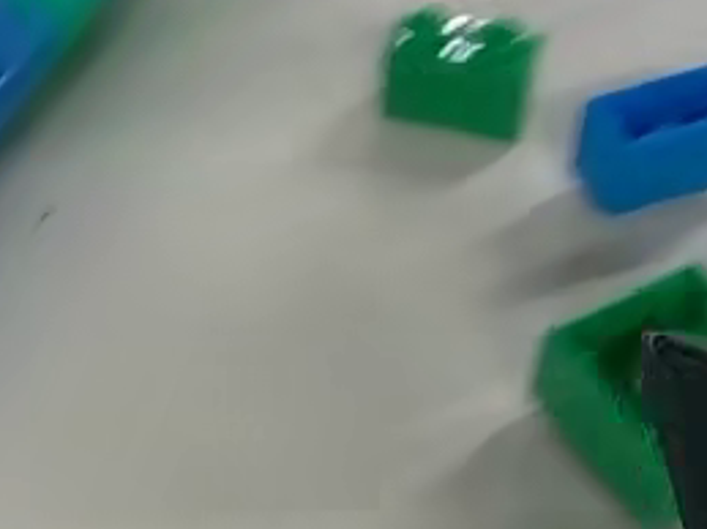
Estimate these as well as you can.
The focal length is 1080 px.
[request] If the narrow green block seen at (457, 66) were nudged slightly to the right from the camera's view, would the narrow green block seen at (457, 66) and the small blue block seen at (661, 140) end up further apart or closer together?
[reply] closer together
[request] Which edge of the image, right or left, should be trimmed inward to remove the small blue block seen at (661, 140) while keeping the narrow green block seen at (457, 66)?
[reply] right
